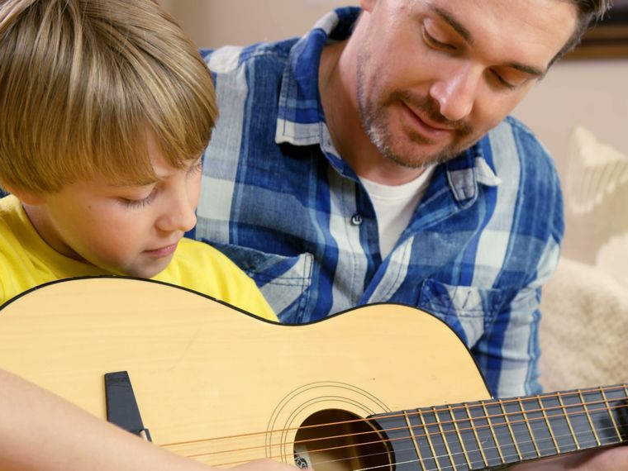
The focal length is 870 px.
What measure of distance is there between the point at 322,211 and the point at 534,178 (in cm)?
41

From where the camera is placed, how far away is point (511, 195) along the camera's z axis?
1474 mm

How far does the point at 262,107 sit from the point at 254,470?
2.24ft

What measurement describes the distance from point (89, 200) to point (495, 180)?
0.74m

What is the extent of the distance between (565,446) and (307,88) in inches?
25.6

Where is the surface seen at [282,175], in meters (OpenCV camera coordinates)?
(-0.05, -0.09, 1.32)

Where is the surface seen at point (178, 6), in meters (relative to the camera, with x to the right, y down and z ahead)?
(-0.73, -1.24, 4.73)

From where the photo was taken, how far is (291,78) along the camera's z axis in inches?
54.1

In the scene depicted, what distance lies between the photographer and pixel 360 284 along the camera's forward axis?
135 centimetres

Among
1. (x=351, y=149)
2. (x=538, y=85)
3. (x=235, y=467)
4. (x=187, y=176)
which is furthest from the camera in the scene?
(x=538, y=85)

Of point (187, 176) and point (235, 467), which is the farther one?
point (187, 176)

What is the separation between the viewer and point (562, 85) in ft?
11.5

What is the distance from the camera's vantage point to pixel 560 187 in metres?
1.55

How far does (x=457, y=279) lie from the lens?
1.42m

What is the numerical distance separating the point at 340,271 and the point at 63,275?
1.55ft

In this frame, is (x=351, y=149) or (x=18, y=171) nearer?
(x=18, y=171)

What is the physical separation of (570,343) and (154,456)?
0.97 metres

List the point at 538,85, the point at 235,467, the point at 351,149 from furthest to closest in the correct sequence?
the point at 538,85
the point at 351,149
the point at 235,467

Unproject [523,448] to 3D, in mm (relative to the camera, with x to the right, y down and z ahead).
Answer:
(254, 259, 1045)

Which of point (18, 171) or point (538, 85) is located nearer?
point (18, 171)

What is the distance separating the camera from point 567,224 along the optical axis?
1.74m

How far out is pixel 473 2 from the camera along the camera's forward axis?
3.76 feet

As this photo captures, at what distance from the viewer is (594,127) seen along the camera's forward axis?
3424 millimetres
